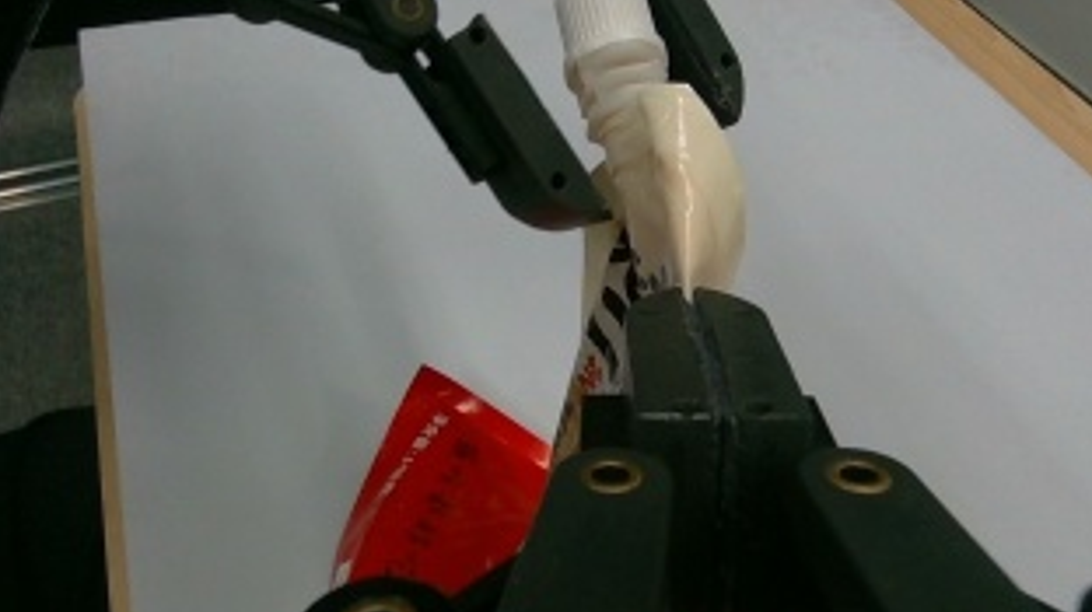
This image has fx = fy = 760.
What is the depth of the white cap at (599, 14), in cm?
12.5
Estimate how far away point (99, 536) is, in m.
0.332
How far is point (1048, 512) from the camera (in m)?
0.298
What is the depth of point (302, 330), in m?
0.314
